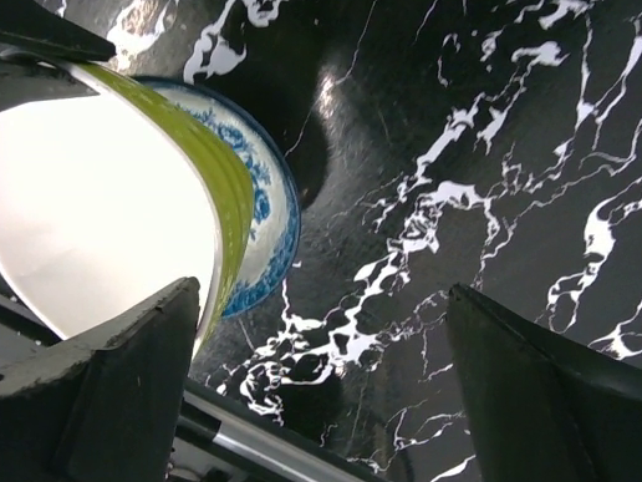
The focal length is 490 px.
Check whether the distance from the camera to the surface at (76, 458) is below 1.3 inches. No
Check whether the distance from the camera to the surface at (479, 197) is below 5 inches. No
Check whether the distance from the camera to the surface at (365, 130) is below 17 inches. Yes
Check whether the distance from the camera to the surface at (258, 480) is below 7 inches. No
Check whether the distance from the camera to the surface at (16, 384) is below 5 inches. Yes
